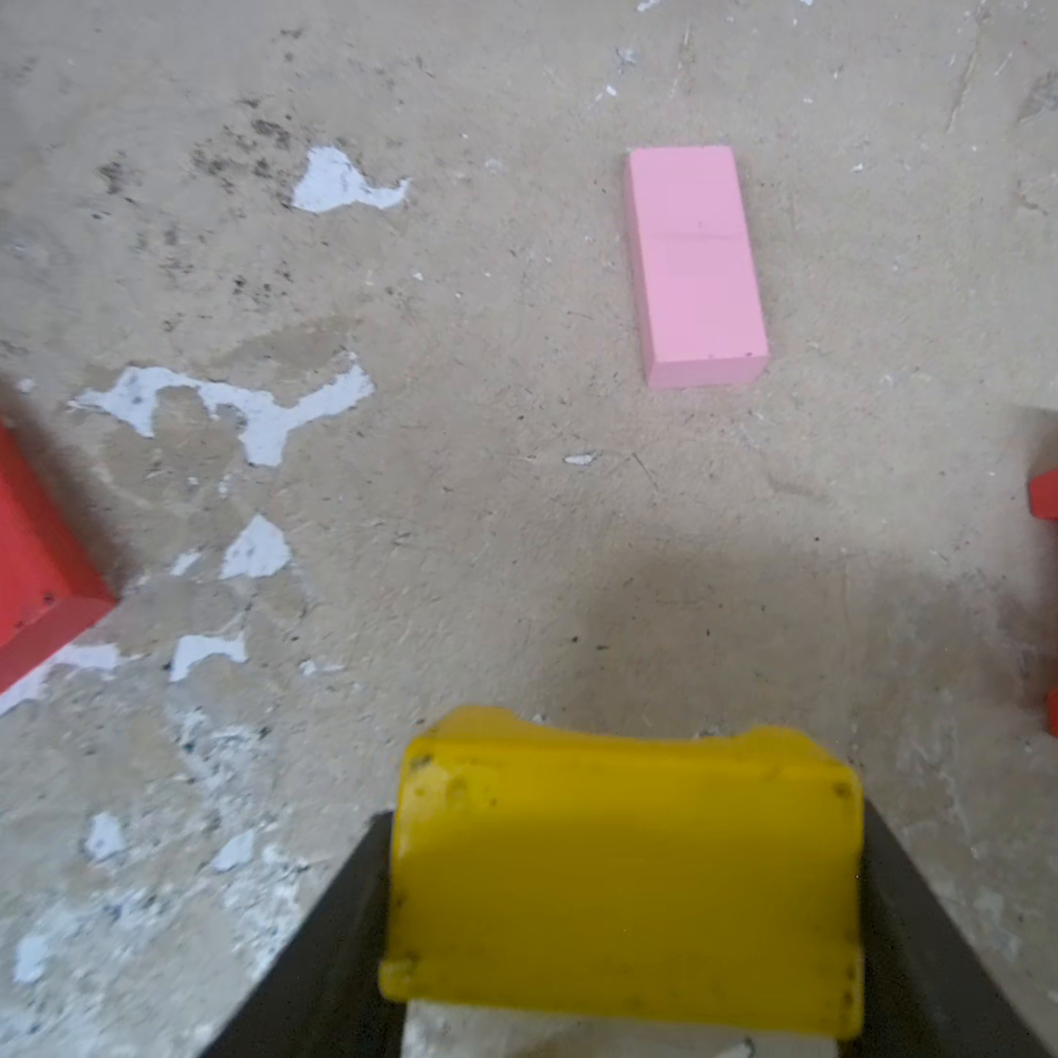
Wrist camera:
Operator: With view-space z negative in front of the camera, would the pink block at <697, 266> or the yellow block at <621, 896> have a z of smaller magnitude? Choose the yellow block at <621, 896> or the pink block at <697, 266>.
a) the pink block
b) the yellow block
Robot: b
Operator: After spinning the image a full circle, would the pink block at <697, 266> lie left or right of centre?
a) left
b) right
Robot: b
Operator: If the robot turned its wrist camera as little as possible so that the pink block at <697, 266> just slipped out of view, would it turn right or left?
a) left
b) right
Robot: a
